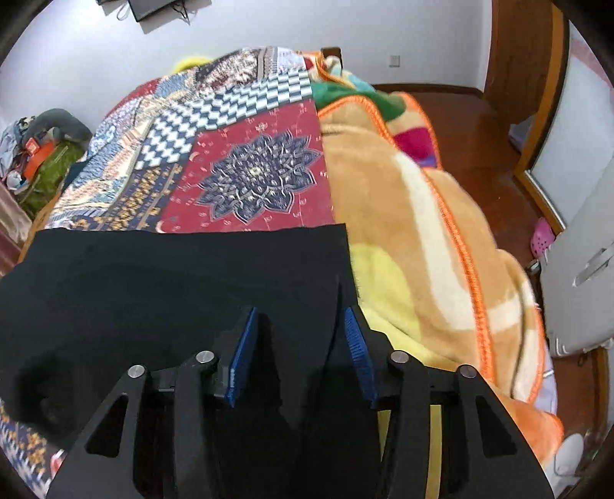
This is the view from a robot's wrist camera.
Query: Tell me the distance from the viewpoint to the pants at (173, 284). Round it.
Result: About 0.14m.
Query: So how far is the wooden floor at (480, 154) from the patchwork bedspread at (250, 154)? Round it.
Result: About 1.27m.
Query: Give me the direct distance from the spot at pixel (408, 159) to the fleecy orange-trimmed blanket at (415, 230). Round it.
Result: About 0.07m.
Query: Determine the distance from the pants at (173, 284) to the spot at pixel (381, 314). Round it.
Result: About 0.14m.
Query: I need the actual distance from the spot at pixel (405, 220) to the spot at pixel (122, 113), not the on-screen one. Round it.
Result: About 0.75m.
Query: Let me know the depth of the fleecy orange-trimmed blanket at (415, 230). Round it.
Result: About 0.15m.
